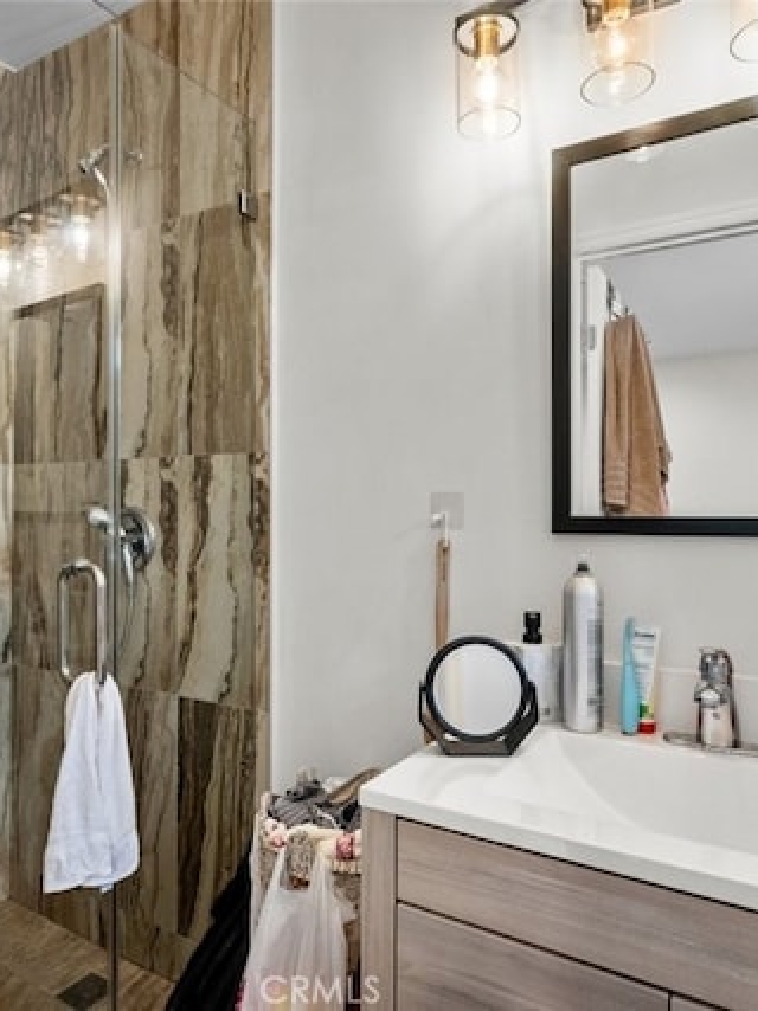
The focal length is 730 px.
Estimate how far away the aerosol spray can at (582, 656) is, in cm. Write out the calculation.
Edge pixels: (582, 560), (582, 732)
Physical size ≈ 28.8 cm
Size in pixels = 732 - 560 = 172 px
Depth = focal length · physical size / size in pixels = 730 · 28.8 / 172 = 122.2 cm
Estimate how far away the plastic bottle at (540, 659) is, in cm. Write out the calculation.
Edge pixels: (525, 612), (560, 717)
Physical size ≈ 19.3 cm
Size in pixels = √((560 - 525)² + (717 - 612)²) = 111 px
Depth = focal length · physical size / size in pixels = 730 · 19.3 / 111 = 126.9 cm
